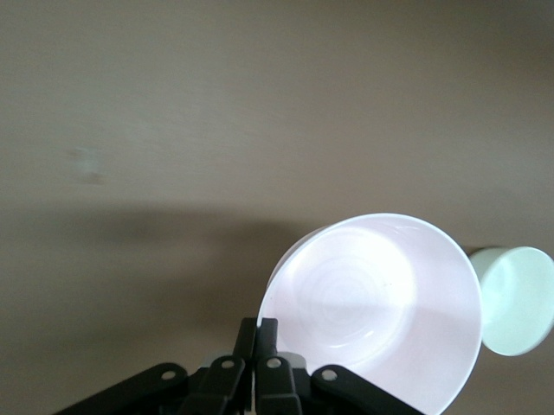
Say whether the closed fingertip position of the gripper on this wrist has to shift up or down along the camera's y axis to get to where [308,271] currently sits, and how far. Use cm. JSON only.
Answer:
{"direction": "up", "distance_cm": 2.6}

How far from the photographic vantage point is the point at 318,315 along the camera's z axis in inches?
8.12

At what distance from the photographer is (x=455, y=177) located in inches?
14.43

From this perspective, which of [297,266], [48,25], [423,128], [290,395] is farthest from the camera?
[423,128]

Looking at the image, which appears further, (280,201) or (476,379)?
(476,379)

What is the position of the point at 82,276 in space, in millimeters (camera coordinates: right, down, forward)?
(-160, 53, 271)

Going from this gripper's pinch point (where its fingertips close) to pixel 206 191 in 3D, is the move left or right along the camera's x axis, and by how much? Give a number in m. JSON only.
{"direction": "left", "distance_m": 0.053}

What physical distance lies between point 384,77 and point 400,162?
0.279ft

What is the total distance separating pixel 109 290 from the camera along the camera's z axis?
0.277 m

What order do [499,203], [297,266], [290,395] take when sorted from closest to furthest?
[290,395]
[297,266]
[499,203]

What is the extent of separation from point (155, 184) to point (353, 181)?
0.603 feet

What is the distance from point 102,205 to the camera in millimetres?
269

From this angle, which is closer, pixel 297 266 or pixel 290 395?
pixel 290 395

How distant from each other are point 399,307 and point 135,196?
0.711 feet

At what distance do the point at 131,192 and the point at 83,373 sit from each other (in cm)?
15.8

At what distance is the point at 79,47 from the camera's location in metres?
0.252

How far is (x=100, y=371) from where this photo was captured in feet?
0.927

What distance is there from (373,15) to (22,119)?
312 millimetres

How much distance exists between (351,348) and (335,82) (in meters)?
0.232

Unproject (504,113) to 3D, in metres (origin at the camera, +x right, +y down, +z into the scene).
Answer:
(0.255, -0.111, 0.377)

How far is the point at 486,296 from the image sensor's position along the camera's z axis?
0.392 metres

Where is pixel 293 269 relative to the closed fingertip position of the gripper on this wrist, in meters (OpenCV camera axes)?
(0.019, -0.027, 0.037)

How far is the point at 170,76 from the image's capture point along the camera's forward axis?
272mm

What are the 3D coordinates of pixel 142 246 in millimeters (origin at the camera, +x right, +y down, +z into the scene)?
(-115, 30, 281)

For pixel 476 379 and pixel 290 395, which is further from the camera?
pixel 476 379

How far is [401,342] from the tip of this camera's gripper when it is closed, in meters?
0.094

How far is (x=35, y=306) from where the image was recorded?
26.3cm
